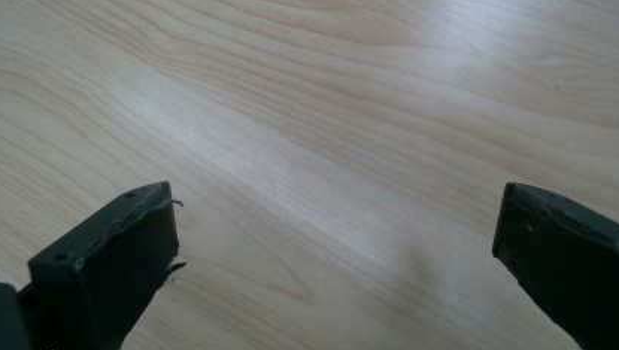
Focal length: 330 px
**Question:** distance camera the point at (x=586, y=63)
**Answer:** Around 15.8 cm

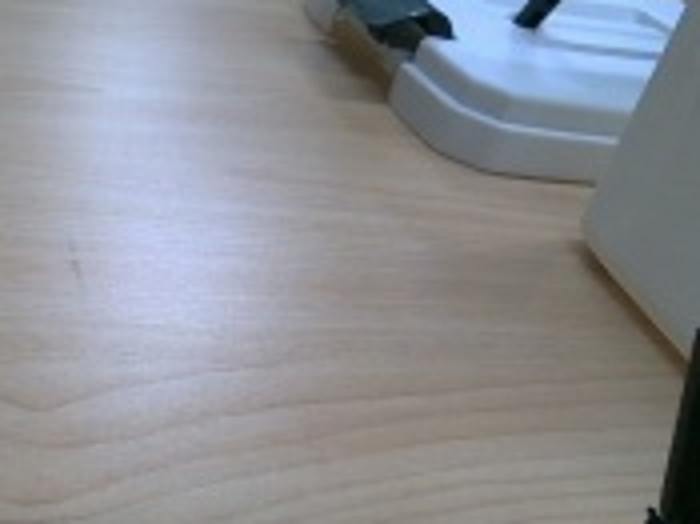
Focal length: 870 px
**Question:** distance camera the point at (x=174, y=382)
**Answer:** Around 18.1 cm

